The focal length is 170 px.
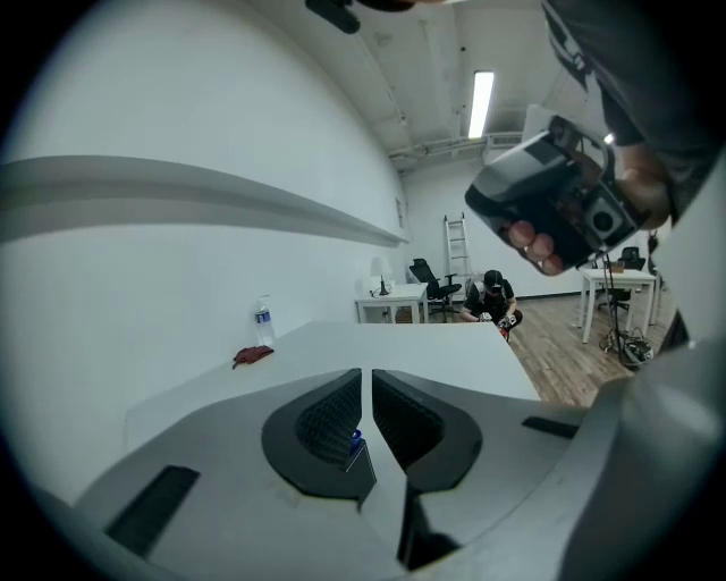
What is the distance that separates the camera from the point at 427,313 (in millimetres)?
1706

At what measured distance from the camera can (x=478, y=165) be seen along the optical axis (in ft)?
7.345

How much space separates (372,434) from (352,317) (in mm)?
1060

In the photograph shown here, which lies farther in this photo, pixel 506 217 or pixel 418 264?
pixel 418 264

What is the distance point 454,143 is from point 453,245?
162.9 cm

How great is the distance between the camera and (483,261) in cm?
247.2

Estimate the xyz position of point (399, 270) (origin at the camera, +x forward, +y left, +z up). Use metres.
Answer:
(2.507, -0.531, 0.270)

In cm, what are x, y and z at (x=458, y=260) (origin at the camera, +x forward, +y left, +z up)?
(265.2, -159.4, 47.7)

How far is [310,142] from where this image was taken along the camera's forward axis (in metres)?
0.730

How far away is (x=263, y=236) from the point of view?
0.651 m

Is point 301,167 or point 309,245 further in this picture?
point 309,245

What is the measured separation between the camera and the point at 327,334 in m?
0.715

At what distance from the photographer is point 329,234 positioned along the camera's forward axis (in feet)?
3.535

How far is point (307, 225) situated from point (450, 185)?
2823 mm

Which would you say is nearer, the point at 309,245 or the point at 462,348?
the point at 462,348

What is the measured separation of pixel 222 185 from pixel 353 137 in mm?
1304

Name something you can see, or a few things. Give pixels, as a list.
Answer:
- water bottle [262,320]

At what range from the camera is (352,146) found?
3.866 ft
